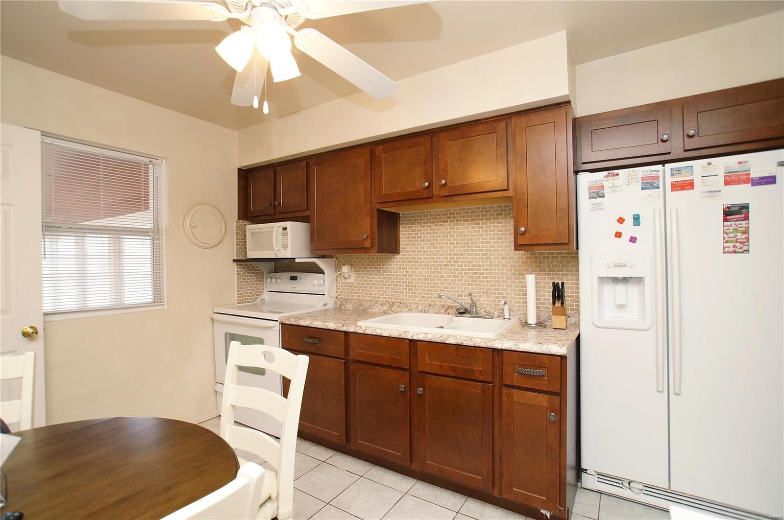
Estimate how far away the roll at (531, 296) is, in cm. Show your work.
Endpoints: (530, 272), (532, 326)
Real span: about 33.5 cm
Span in pixels = sqrt((532 - 530)^2 + (326 - 272)^2) = 54 px
Focal length: about 350 px
Distance = focal length * real span / span in pixels = 350 * 33.5 / 54 = 217.1 cm
